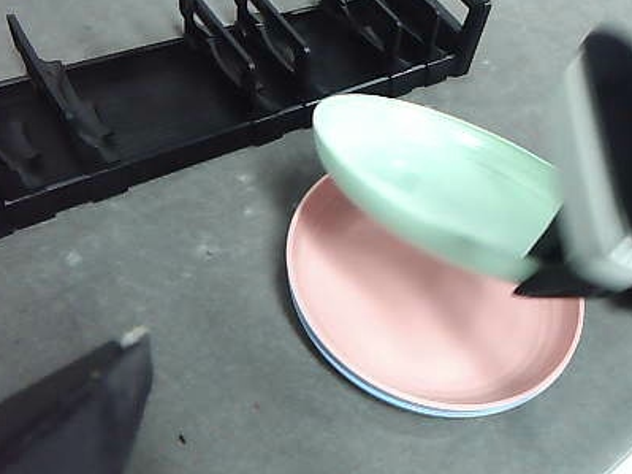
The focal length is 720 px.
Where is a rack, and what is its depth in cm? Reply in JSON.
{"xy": [60, 137], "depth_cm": 49.7}
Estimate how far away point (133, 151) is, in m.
0.51
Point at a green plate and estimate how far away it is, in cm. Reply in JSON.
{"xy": [469, 197], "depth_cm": 43.2}
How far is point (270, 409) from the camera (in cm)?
41.7
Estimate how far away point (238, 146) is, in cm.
53.7
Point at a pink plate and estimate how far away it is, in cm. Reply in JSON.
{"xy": [437, 335], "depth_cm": 46.8}
